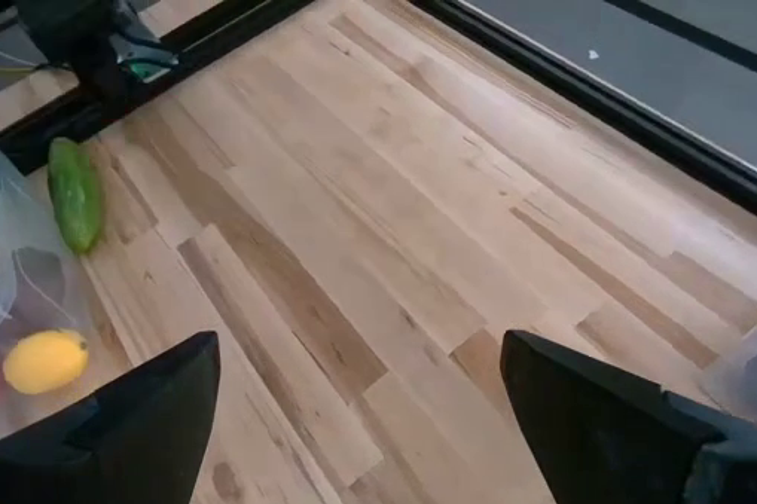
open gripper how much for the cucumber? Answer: approx. 51 millimeters
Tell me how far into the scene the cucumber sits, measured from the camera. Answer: approx. 492 millimeters
